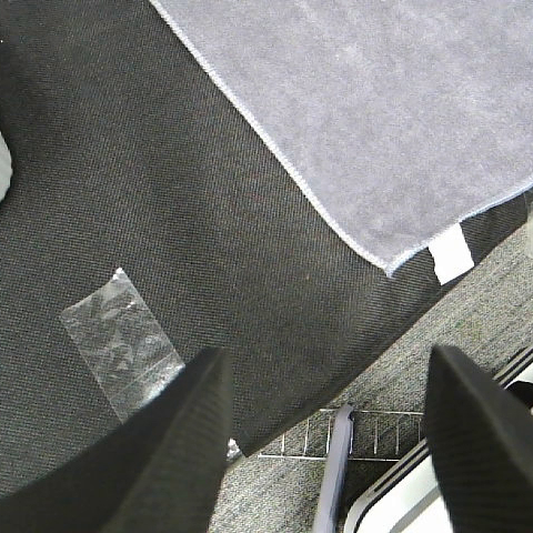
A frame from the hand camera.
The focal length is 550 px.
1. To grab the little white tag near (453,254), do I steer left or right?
right
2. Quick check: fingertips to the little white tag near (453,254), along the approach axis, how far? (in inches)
9
